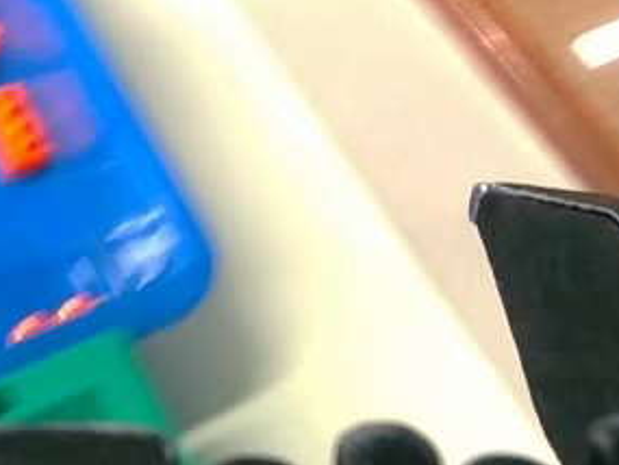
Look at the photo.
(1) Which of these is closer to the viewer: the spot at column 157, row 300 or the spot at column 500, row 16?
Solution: The spot at column 157, row 300.
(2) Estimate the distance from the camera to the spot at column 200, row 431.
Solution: 27.0 centimetres.
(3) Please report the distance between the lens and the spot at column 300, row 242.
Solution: 32.3 centimetres.
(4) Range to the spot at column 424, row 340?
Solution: 32.3 centimetres.
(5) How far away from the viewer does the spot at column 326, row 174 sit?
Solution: 34.4 centimetres.
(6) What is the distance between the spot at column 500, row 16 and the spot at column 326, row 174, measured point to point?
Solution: 12.3 centimetres.
